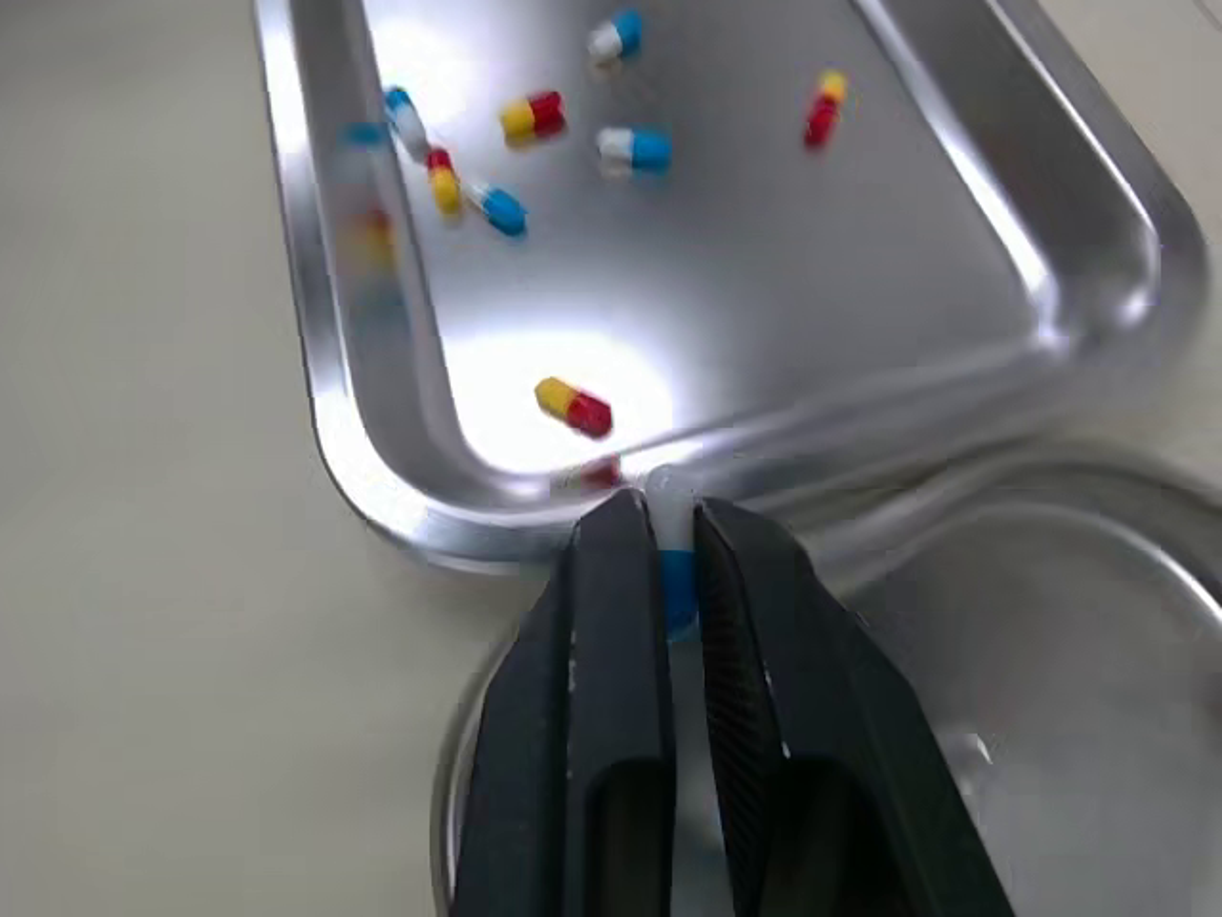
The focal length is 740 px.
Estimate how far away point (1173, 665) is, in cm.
15.9
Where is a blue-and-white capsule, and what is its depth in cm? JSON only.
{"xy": [625, 148], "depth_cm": 21.7}
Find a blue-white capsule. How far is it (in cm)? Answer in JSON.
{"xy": [680, 520], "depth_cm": 10.0}
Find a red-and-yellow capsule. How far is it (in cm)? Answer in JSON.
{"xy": [566, 402], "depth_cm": 18.8}
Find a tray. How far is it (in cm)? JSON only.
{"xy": [1024, 211], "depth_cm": 20.5}
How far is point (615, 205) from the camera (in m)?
0.215
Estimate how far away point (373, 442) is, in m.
0.165
